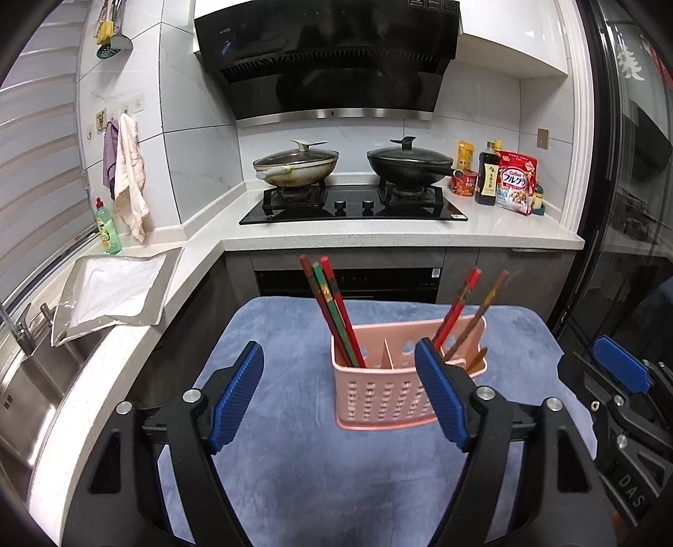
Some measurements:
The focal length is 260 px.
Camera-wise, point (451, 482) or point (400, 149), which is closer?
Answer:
Point (451, 482) sits closer.
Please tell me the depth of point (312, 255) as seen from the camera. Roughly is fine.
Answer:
Somewhere near 0.75m.
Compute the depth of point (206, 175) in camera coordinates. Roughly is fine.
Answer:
Estimated at 0.84m.
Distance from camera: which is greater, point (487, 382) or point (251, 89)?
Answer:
Point (251, 89) is further.
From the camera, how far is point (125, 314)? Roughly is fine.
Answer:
Looks like 0.39m.
